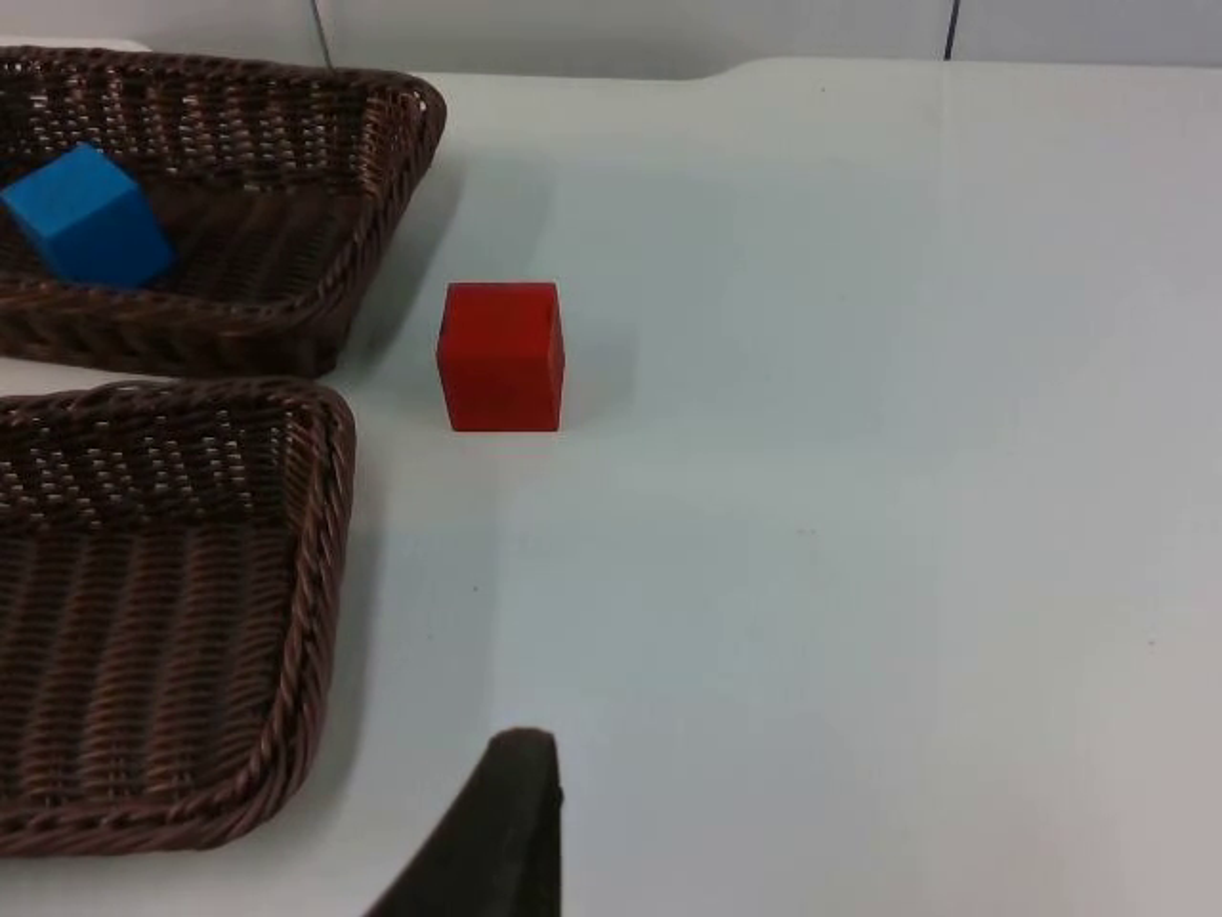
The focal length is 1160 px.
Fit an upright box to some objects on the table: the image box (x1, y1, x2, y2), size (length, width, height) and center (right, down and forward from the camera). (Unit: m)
1. red cube: [437, 283, 565, 432]; [0.052, 0.046, 0.049]; [-0.046, -0.043, 0.526] m

